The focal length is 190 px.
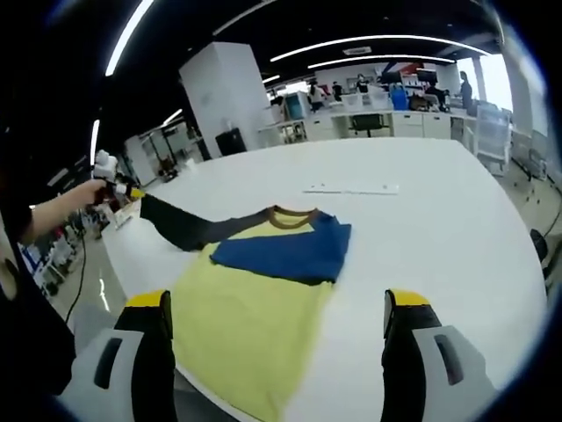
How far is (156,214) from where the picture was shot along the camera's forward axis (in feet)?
1.503

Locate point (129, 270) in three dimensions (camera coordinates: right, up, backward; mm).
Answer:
(-534, -212, -491)

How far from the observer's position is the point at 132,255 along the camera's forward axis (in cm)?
57.8

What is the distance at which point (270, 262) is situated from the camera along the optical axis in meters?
0.366

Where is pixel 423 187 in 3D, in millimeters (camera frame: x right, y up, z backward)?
(416, 68, -407)

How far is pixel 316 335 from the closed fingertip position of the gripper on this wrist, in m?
0.158

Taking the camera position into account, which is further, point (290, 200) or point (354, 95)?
point (354, 95)

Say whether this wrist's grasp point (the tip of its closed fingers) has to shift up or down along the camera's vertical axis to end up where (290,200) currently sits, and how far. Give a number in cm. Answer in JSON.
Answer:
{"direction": "up", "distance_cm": 9.1}

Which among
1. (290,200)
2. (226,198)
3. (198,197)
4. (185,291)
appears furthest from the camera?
(198,197)

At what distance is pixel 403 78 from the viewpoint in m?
3.730

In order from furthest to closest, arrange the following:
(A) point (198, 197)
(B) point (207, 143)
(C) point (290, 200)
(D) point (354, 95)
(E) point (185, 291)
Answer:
(B) point (207, 143) > (D) point (354, 95) > (A) point (198, 197) > (C) point (290, 200) > (E) point (185, 291)

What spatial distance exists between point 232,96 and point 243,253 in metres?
2.879

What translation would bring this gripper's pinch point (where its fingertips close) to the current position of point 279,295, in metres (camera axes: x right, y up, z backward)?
(-0.007, -0.089, -0.169)

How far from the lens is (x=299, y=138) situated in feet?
12.320

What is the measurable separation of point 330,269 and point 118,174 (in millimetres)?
6641

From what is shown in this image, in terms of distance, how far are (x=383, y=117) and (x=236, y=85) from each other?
2.500m

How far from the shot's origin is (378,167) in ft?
1.907

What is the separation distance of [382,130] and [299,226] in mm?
3187

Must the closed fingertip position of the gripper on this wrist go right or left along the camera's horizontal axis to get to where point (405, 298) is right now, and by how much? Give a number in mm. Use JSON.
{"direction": "right", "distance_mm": 54}

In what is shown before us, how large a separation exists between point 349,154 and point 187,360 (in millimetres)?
874

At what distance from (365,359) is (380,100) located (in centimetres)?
249.5

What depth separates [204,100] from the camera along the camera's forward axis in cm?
269.2

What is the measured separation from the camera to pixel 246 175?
889mm

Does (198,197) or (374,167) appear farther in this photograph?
(198,197)

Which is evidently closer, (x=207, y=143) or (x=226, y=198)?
(x=226, y=198)

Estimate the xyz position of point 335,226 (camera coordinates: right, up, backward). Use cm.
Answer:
(12.5, -3.2, -38.5)

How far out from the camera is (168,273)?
42.9cm
